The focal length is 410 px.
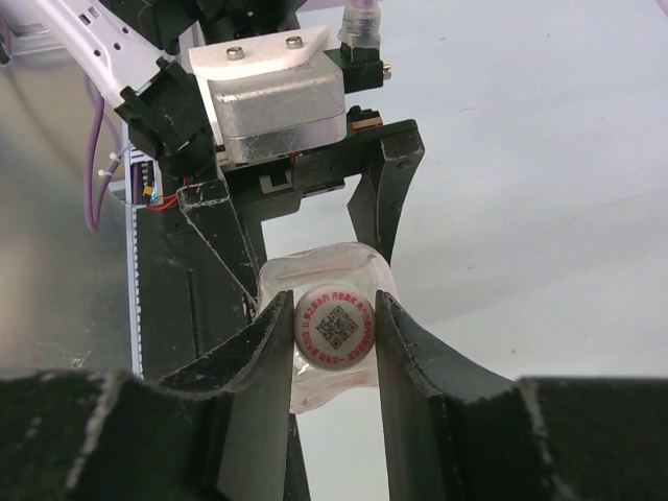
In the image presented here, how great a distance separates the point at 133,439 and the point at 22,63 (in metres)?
0.785

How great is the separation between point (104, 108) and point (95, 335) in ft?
1.074

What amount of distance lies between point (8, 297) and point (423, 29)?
676mm

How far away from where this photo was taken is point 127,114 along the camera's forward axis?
1.302 feet

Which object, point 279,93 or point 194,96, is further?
point 194,96

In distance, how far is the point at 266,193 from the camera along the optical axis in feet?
0.744

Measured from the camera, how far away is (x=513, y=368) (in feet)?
1.450

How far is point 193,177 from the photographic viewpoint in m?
0.517

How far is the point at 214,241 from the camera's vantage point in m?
0.201

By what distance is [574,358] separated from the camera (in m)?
0.446

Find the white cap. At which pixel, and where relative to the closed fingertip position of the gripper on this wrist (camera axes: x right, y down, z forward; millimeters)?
[335,328], offset (0, 8, -13)

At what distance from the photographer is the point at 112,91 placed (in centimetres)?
38.1

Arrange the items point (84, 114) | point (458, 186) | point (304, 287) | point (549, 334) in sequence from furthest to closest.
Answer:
point (84, 114) > point (458, 186) > point (549, 334) > point (304, 287)

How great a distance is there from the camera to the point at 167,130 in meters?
0.414

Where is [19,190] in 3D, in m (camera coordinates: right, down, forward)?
(-0.412, -0.081, 0.520)

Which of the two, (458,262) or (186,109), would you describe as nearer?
(186,109)

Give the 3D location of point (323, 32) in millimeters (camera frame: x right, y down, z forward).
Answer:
(-5, -76, 141)

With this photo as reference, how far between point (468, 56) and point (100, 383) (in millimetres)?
694
